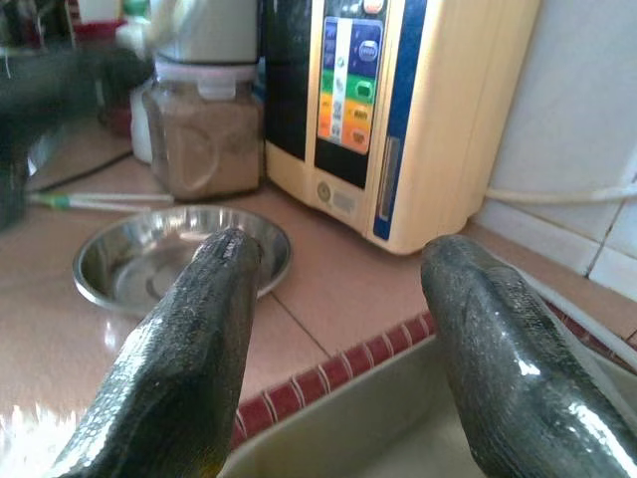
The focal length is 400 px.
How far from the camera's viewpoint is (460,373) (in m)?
0.074

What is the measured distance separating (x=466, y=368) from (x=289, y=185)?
39.5 centimetres

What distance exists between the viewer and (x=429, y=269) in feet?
0.308

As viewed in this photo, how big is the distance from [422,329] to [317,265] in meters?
0.113

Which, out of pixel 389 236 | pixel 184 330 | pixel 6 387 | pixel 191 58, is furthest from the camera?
pixel 191 58

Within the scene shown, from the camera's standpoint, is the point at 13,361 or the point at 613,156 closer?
the point at 13,361

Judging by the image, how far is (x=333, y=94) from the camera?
355 millimetres

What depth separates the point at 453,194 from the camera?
35.3 centimetres

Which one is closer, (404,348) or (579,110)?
(404,348)

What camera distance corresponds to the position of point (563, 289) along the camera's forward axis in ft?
1.163

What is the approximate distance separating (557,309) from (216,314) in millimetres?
345

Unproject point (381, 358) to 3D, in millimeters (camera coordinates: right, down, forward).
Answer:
(48, 92, 283)

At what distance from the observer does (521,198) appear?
1.325ft

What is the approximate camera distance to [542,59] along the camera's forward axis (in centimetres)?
36.9

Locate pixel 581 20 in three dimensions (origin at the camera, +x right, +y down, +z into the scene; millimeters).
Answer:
(231, -181, 339)

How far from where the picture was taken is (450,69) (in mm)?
289

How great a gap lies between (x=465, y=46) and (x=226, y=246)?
276mm

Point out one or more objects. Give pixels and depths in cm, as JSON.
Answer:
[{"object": "dish", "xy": [179, 255], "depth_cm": 35.3}, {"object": "brown-filled jar", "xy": [204, 134], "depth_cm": 42.4}]
